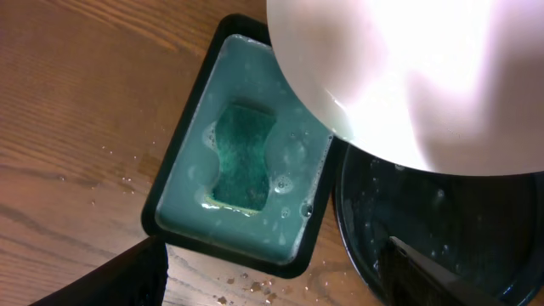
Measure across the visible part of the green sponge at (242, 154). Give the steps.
Real size: about 12.4 cm
Edges: (237, 206), (247, 105)
Size in pixels = sqrt((247 - 237)^2 + (206 - 105)^2) = 101 px
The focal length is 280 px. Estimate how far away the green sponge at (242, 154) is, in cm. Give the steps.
Distance = focal length * real size / size in pixels = 280 * 12.4 / 101 = 34.4 cm
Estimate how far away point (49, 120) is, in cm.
30.8
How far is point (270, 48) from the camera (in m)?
0.363
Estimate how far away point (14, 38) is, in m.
0.311
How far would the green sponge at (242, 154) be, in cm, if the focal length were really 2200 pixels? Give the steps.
Distance = focal length * real size / size in pixels = 2200 * 12.4 / 101 = 270.1 cm
